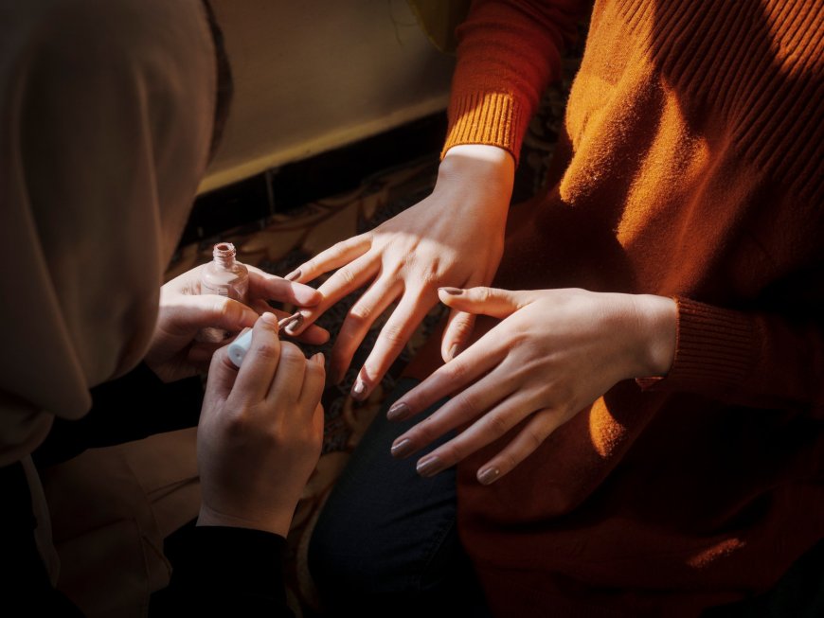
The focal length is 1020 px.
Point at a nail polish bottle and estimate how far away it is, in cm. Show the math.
Position in the image: (223, 283)
Edges: (213, 342), (230, 242)
Span in pixels = √((230 − 213)² + (342 − 242)²) = 101 px
True span ≈ 5.8 cm
Distance from the camera = focal length × true span ÷ span in pixels = 1020 × 5.8 ÷ 101 = 58.6 cm
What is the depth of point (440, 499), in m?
0.66
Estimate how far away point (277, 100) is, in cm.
76.7
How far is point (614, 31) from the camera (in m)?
0.58
